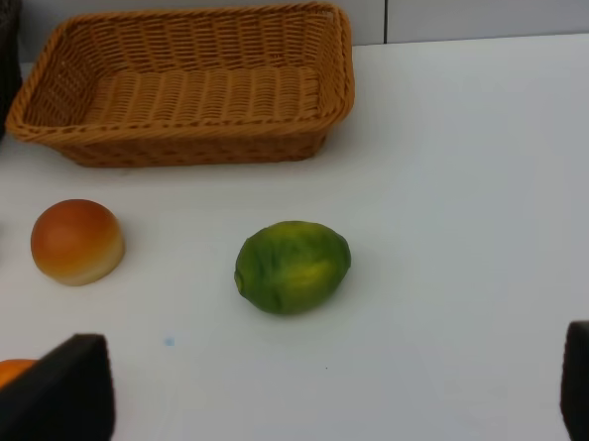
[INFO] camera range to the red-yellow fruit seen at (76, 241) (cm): 43.8
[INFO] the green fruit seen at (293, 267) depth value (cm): 39.8
